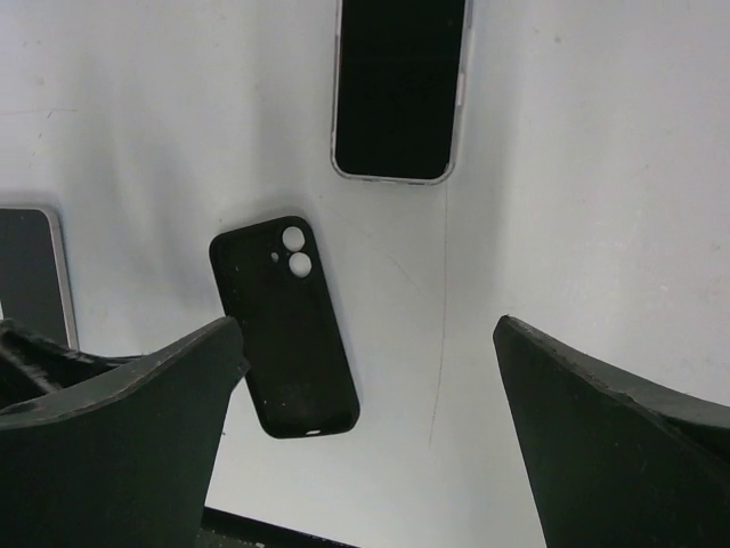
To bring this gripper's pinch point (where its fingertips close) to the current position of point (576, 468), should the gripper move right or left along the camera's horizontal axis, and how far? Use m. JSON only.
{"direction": "right", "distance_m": 0.044}

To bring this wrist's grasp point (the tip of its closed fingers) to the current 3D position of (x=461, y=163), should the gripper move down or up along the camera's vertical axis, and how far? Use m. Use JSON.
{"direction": "up", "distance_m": 0.082}

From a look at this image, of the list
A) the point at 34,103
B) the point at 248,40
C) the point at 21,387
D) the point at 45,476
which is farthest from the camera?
the point at 34,103

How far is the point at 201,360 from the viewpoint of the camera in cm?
11.7

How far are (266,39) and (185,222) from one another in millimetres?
134

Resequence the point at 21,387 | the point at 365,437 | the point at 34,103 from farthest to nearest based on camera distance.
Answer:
the point at 34,103 > the point at 365,437 > the point at 21,387

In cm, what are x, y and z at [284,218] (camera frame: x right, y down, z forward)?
(-5.6, -3.8, 29.2)

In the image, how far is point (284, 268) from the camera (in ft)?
0.983

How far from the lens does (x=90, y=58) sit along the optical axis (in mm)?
314

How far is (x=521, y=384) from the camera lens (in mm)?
125

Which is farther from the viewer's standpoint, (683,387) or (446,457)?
(446,457)

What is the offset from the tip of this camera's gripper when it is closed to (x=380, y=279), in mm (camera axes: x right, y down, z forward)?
(8, -16, 135)

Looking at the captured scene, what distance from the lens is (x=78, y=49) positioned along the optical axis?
0.315 meters

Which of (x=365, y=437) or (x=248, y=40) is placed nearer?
(x=248, y=40)

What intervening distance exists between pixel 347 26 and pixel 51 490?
10.26 inches

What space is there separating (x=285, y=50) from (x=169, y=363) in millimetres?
235

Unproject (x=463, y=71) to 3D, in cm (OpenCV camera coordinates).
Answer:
(5.2, -11.3, 24.5)

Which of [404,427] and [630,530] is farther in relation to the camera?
[404,427]

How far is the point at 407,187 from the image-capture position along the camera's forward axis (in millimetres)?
269

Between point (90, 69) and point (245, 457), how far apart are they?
0.307 metres

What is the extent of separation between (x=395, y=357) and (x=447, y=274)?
66mm

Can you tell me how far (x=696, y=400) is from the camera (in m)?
0.080

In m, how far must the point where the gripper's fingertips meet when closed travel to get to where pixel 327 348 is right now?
0.158

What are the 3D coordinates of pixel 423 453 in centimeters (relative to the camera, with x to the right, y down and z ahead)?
(3.6, 11.9, 30.0)

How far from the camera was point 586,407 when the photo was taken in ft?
0.288

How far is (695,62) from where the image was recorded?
21.8cm

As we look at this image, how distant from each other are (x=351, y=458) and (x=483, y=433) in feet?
0.312
